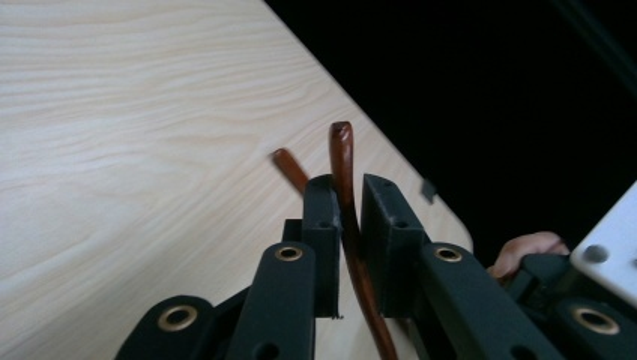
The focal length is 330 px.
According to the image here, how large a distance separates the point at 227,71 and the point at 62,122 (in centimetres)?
13.7

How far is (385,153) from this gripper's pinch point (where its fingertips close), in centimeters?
28.1

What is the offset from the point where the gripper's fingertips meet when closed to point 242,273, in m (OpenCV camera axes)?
(-0.047, 0.038, 0.046)

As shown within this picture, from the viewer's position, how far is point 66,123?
144 millimetres

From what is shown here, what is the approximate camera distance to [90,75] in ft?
0.548

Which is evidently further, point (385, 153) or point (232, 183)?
point (385, 153)

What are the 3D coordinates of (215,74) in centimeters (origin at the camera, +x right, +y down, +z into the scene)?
(-7.8, -8.0, 24.5)

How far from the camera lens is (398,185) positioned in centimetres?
35.5

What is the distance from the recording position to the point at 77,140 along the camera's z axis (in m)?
0.142

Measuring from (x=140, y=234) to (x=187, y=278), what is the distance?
2.7 centimetres

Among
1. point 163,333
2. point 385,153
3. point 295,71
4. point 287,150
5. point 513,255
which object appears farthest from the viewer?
point 385,153

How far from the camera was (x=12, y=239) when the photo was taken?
10.8cm

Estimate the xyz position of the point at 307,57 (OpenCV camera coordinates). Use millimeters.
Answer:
(-14, -150, 399)

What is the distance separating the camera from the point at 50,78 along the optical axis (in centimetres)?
15.1

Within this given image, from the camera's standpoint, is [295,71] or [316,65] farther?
[316,65]

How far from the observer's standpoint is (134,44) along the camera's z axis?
0.668ft

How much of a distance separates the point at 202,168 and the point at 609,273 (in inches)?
7.79

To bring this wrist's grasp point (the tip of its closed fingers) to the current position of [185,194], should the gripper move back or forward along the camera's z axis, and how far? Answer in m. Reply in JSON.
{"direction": "forward", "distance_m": 0.050}

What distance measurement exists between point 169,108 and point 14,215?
0.321 ft

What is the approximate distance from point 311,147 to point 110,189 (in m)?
0.163

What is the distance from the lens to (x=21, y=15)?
161 mm

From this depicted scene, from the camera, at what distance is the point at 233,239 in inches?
6.60

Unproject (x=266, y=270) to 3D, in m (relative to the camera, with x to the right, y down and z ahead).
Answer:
(-0.010, 0.018, 0.065)

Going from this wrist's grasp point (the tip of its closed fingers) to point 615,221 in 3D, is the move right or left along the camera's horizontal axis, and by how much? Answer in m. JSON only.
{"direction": "right", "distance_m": 0.114}

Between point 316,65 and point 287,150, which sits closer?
point 287,150

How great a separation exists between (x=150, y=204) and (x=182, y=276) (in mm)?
36

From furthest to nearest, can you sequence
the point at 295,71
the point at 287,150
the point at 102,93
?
the point at 295,71, the point at 287,150, the point at 102,93
